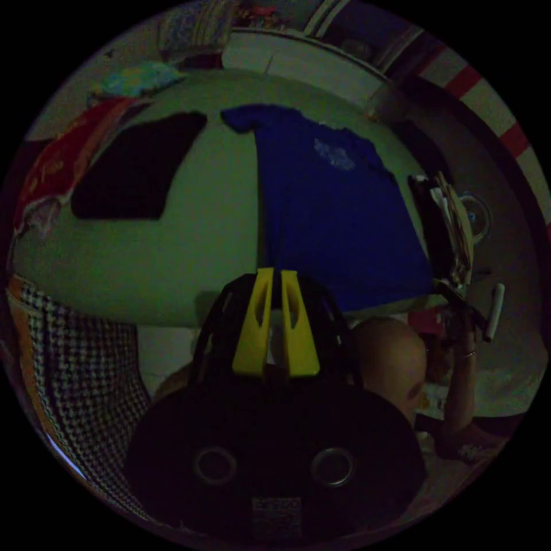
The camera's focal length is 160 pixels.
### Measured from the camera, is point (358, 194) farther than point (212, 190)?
Yes.

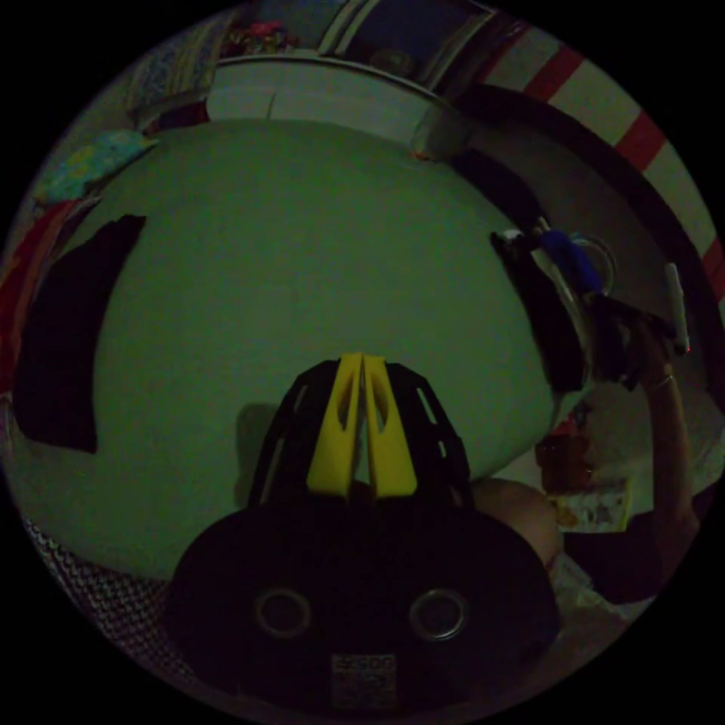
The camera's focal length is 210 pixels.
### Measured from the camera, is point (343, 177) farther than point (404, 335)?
Yes.

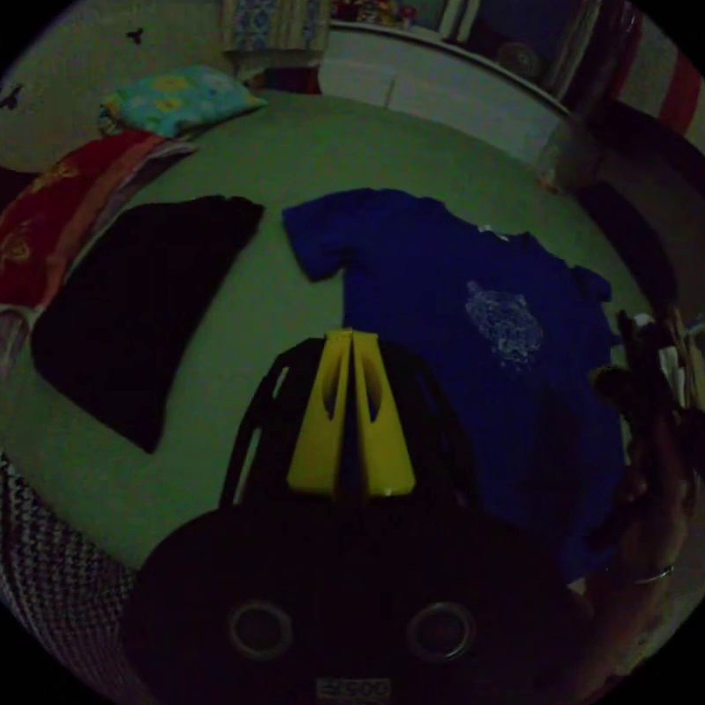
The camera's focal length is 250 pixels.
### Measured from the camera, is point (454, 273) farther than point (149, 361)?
Yes.

